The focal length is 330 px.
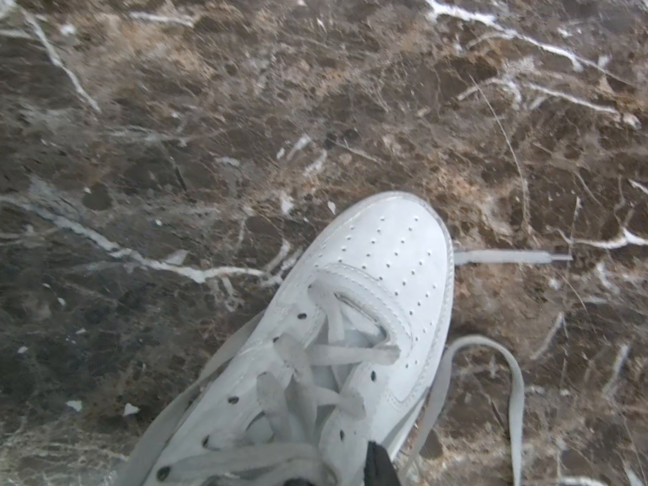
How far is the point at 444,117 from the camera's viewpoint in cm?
26.2

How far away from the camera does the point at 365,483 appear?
8.2cm

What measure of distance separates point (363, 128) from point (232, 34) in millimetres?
116

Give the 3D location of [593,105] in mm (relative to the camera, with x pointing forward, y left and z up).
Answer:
(284, -231, 109)

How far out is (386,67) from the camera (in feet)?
0.880

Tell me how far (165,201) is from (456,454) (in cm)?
23.4

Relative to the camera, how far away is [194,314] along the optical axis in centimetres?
20.1

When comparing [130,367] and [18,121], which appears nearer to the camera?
[130,367]

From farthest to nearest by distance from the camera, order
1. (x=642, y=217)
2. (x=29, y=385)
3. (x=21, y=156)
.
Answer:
(x=642, y=217) > (x=21, y=156) > (x=29, y=385)

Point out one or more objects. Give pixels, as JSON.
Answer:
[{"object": "laces", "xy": [315, 350]}]

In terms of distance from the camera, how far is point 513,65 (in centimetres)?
28.5

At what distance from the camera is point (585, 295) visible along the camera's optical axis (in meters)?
0.234

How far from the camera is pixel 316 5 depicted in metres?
0.276

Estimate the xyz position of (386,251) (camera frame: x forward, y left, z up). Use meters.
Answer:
(0.159, -0.031, -0.004)

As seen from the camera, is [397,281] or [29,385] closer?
[397,281]

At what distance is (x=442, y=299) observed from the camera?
0.167 metres

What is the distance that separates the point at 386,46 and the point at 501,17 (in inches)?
4.48

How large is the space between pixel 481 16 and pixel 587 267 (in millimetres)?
214
